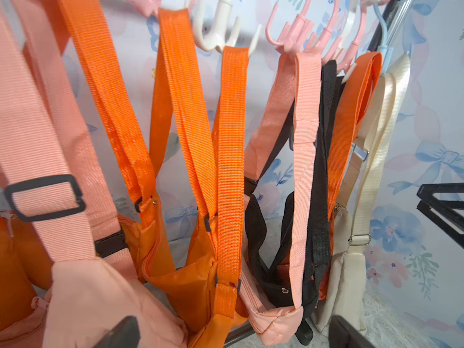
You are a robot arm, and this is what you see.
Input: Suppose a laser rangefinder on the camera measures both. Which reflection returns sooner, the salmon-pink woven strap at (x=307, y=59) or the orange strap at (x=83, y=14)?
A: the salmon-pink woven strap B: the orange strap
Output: B: the orange strap
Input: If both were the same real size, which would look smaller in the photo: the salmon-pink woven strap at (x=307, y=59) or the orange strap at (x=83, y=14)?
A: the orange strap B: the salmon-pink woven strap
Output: B: the salmon-pink woven strap
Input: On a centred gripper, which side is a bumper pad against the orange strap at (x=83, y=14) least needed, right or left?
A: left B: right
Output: B: right
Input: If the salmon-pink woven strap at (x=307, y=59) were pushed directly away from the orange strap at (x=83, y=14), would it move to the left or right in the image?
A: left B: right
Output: B: right
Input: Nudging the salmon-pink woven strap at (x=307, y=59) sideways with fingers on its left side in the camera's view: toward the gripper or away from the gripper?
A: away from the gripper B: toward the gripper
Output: A: away from the gripper
